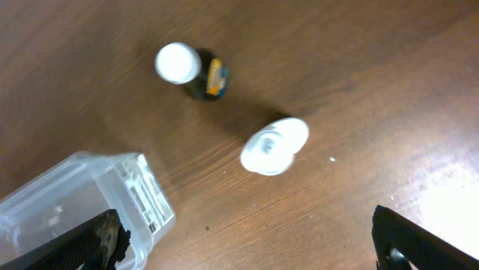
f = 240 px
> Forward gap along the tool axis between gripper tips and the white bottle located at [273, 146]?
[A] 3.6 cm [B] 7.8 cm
B
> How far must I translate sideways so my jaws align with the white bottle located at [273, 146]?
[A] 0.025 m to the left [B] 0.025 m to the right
B
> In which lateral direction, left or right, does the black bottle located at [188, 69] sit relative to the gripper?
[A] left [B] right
A
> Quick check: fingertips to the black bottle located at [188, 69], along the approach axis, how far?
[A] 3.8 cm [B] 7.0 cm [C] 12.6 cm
C
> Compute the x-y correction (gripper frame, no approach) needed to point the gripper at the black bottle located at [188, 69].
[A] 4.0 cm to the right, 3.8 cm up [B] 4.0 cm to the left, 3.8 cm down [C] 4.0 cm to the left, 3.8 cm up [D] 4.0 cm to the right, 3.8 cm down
C
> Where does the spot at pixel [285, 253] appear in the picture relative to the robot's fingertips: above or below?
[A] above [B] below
B
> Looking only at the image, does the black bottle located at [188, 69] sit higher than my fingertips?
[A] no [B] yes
B
